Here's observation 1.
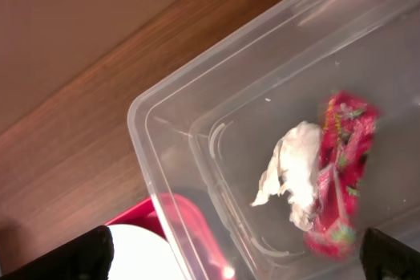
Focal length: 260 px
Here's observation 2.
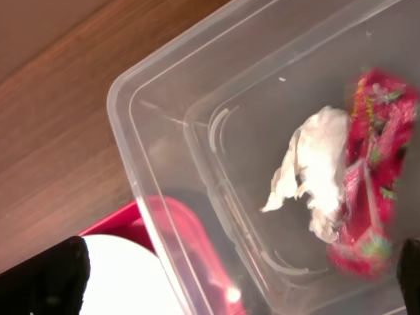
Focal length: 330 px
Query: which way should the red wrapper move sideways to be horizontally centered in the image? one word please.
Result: Left
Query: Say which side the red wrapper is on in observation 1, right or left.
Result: Right
